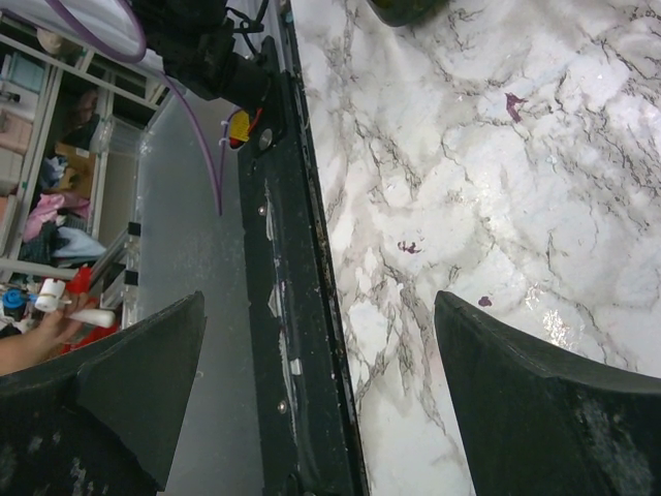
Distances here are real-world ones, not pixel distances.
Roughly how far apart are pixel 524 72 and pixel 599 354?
20.5 centimetres

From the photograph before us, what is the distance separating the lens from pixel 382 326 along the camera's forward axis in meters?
0.347

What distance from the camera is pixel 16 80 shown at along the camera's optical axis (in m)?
2.175

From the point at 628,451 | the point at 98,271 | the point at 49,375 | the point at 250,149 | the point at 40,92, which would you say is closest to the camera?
the point at 628,451

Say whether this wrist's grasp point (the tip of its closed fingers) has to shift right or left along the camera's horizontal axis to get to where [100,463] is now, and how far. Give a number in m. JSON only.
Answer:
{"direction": "left", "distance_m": 0.043}

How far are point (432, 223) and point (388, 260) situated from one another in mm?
51

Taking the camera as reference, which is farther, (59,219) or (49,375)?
(59,219)

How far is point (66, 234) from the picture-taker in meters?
1.879

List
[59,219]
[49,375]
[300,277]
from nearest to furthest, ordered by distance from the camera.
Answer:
[49,375], [300,277], [59,219]

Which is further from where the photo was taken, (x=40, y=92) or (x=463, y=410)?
(x=40, y=92)

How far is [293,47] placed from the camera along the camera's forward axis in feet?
1.842

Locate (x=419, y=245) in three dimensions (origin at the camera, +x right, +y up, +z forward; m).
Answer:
(0.071, 0.005, 0.336)

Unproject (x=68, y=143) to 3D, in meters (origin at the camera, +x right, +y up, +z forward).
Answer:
(-1.579, 0.642, 2.385)

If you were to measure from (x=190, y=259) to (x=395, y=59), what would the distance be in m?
0.438

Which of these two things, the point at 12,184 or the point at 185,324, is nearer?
the point at 185,324

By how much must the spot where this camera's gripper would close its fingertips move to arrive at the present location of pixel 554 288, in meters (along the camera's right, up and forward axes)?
(0.145, -0.004, 0.105)

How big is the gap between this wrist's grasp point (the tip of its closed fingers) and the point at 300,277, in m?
0.295

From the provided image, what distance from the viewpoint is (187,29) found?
408 millimetres

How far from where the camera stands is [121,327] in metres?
0.842

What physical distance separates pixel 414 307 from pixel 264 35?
517 mm

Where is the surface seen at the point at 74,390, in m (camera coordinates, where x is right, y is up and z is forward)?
(-0.049, -0.026, 0.076)

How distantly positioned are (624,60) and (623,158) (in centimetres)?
6.6

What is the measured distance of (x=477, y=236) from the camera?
30.0 centimetres

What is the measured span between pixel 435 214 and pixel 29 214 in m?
2.203

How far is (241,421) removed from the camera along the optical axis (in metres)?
0.463

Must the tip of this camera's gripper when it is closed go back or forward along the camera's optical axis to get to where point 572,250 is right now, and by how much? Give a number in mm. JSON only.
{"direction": "forward", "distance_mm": 102}

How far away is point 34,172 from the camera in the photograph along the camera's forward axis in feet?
6.563
